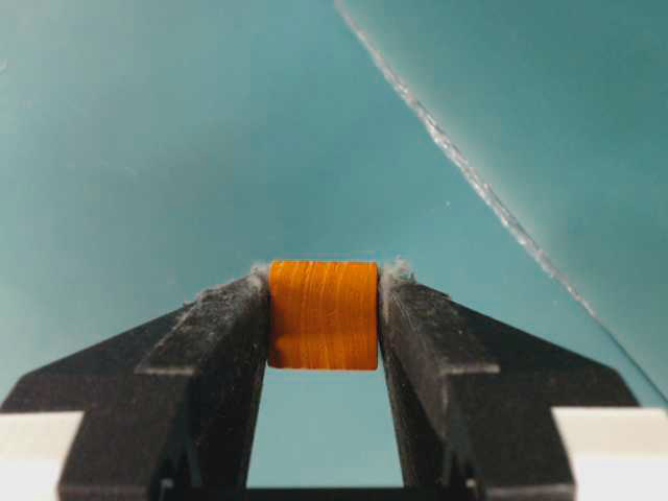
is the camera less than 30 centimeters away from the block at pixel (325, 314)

yes

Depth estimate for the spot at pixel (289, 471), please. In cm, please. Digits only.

28.0

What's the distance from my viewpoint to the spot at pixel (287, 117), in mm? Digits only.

312

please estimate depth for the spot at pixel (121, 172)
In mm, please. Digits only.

309

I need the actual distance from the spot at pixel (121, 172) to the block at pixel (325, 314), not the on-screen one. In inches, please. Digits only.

7.9

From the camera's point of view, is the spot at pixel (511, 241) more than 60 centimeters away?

no

